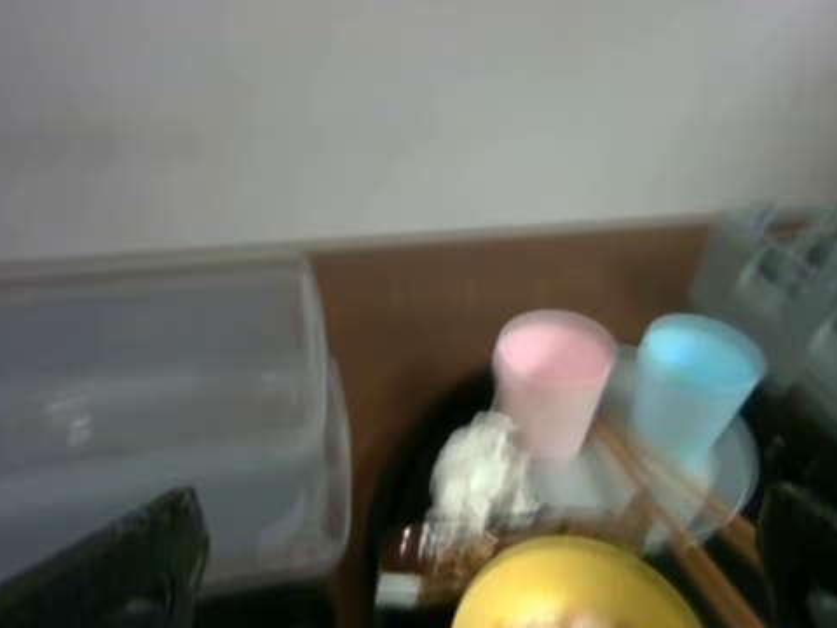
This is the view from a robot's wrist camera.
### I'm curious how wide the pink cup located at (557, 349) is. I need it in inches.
about 2.8 in

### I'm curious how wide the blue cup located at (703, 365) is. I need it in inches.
about 2.8 in

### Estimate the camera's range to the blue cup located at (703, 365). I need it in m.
about 0.410 m

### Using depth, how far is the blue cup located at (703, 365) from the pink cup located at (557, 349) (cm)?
about 10.8 cm

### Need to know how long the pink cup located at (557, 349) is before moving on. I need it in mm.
about 98 mm

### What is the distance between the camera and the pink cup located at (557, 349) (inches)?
about 16.0 in

